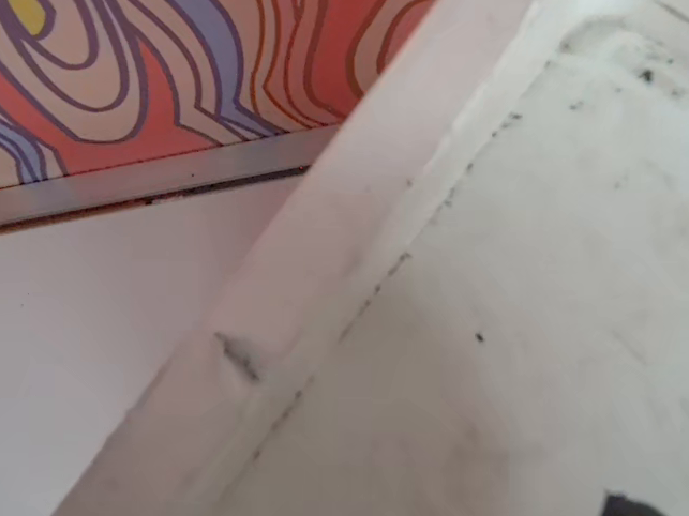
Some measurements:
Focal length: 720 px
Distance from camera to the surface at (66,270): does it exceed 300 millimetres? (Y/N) Y.
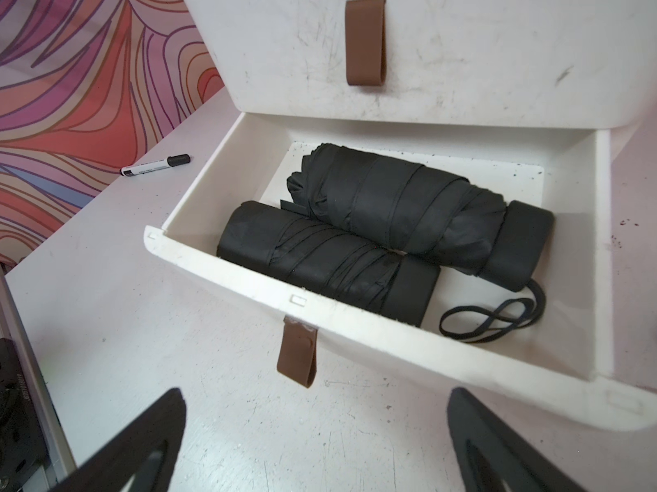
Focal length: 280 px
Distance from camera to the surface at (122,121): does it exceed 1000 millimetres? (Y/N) N.
